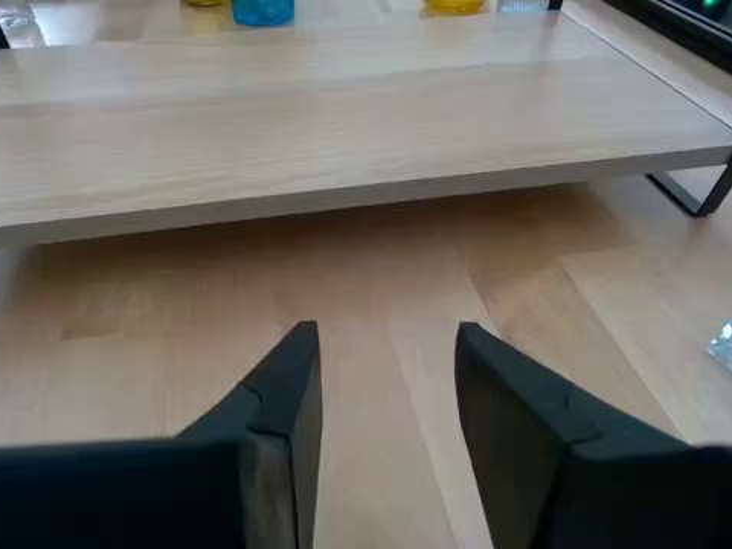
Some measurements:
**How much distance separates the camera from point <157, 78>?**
about 288 millimeters

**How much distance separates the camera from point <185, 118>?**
about 257 millimeters

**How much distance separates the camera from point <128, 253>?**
about 247 millimeters

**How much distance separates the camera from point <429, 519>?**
about 166 millimeters

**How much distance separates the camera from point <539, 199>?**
about 291 millimeters

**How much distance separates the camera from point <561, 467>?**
about 62 millimeters

